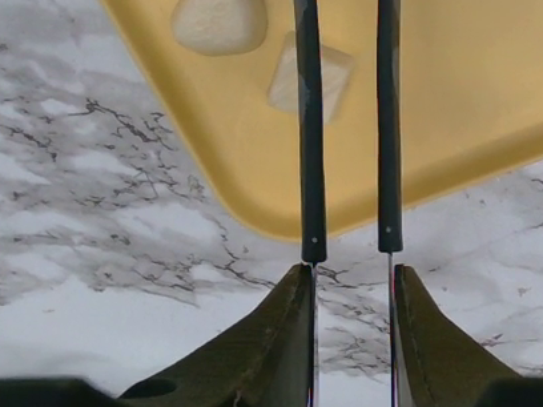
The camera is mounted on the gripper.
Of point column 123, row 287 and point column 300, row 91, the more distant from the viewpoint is point column 123, row 287.
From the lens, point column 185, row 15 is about 8 inches away.
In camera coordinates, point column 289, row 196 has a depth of 9 inches.
